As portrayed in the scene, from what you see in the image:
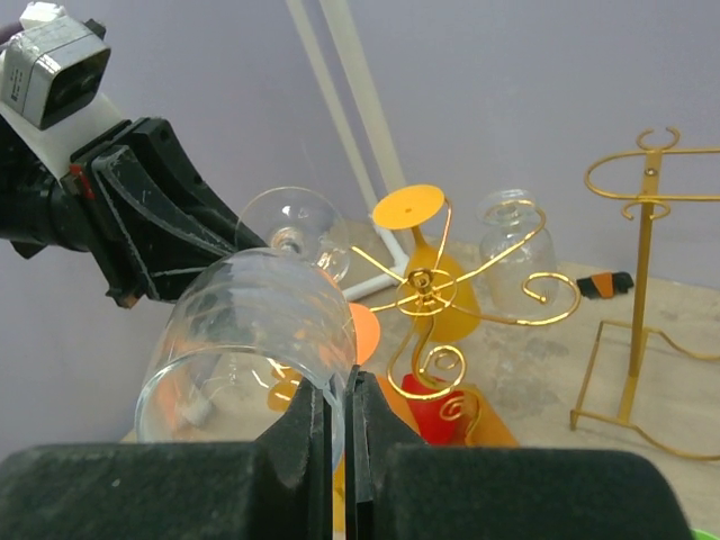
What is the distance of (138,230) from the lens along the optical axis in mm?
268

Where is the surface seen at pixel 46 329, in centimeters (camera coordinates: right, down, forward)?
(-49.5, 9.3, 74.9)

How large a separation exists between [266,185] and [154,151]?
755 mm

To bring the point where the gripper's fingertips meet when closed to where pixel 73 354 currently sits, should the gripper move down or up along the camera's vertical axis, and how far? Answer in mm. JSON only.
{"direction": "down", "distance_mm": 112}

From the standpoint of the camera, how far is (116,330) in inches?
32.86

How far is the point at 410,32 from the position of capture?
73.6 centimetres

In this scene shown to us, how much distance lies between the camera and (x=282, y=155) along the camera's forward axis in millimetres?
1026

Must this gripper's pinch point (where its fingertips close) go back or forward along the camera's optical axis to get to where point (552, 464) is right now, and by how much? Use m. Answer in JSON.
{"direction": "back", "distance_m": 0.115}

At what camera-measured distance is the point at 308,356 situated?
0.451 ft

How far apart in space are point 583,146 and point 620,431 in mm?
382

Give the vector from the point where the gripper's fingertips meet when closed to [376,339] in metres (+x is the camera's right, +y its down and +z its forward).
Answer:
(0.018, 0.025, 0.225)

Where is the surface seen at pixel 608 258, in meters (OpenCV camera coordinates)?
(0.395, -0.019, 0.787)

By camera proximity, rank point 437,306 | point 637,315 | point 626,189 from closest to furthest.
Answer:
point 437,306
point 637,315
point 626,189

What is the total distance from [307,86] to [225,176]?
0.232 metres

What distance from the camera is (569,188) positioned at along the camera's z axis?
748 millimetres

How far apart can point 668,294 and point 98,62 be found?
2.528ft

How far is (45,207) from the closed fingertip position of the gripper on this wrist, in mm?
231

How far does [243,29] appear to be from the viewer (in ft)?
2.945

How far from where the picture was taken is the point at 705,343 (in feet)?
2.133

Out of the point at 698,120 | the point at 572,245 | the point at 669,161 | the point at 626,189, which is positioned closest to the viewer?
the point at 698,120

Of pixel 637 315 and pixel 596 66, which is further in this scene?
pixel 596 66

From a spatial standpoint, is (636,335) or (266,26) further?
(266,26)

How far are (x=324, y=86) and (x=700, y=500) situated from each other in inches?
31.28

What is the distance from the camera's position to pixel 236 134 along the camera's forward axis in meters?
0.934

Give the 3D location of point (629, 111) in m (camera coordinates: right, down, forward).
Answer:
(0.340, -0.200, 0.625)

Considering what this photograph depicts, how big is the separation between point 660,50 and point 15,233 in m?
0.655
